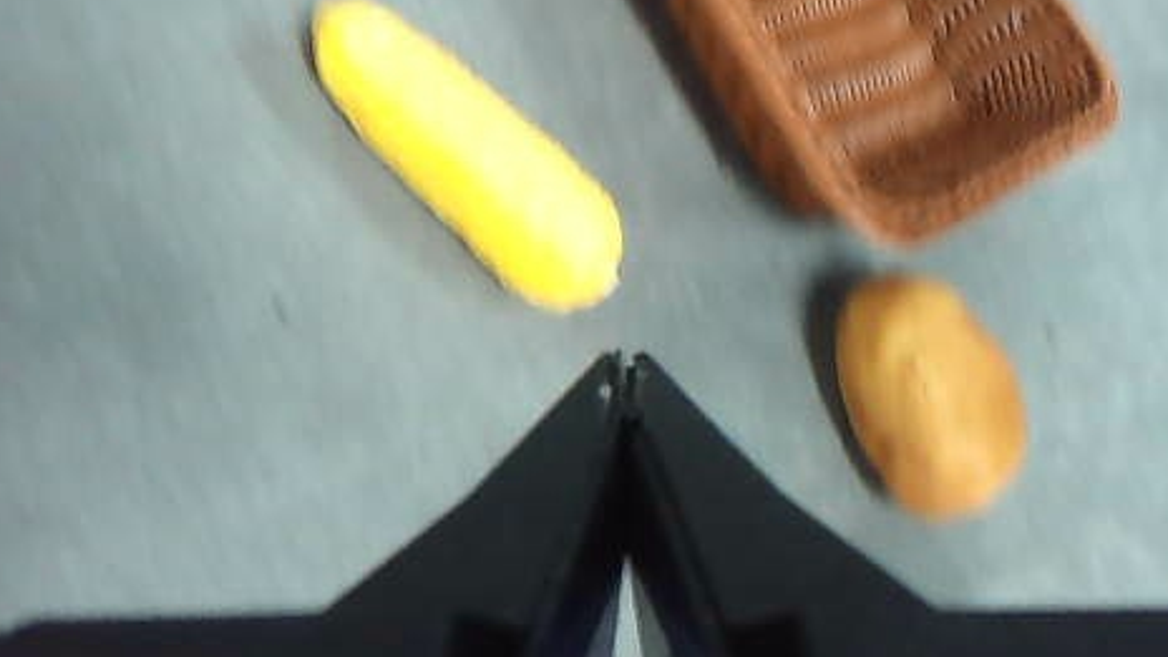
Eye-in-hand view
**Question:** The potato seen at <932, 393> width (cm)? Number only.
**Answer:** 6.2

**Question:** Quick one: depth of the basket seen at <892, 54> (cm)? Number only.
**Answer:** 55.3

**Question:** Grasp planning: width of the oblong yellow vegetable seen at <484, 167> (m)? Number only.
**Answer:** 0.043

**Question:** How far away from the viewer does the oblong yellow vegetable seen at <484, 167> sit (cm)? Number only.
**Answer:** 37.7

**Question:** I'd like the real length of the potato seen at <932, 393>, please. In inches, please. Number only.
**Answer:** 3.4

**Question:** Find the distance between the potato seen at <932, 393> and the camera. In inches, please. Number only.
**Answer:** 16.2

